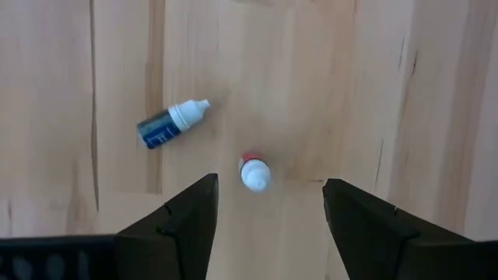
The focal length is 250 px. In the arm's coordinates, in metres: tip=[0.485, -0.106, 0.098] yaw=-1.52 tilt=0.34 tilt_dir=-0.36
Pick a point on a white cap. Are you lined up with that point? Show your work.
White cap: at (254, 174)
Going straight down, the gripper lands at: (259, 171)
Error right in the picture ≈ -0.002 m
Error up in the picture ≈ -0.001 m
Picture right, in the arm's axes = (cos(yaw), sin(yaw)) = (cos(-1.52), sin(-1.52)) = (0.051, -0.999)
Picture up, in the arm's axes = (-sin(yaw), cos(yaw)) = (0.999, 0.051)
Move = error right × picture right + error up × picture up = -0.002 × (0.051, -0.999) + (-0.001) × (0.999, 0.051) = (-0.001, 0.002) m
Target = tip + move = (0.485, -0.106) + (-0.001, 0.002) = (0.484, -0.104) m
Distance to move = √((-0.001)² + 0.002²) = 0.002 m
Lined up (within 0.02 m)? 0.002 < 0.02, so yes
